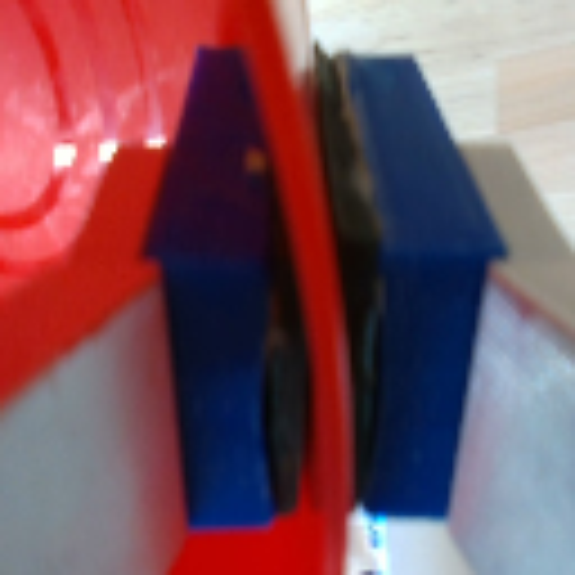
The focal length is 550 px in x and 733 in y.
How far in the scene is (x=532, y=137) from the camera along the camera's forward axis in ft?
1.08

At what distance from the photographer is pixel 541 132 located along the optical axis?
329 millimetres

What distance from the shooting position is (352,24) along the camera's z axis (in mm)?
313

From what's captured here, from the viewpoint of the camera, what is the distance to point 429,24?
308 millimetres

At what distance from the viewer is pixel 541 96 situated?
1.046 ft

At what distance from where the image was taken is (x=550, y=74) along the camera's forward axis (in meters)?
0.31

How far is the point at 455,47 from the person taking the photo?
1.023 feet

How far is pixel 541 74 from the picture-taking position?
313mm

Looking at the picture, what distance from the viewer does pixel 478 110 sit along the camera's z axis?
32.7cm
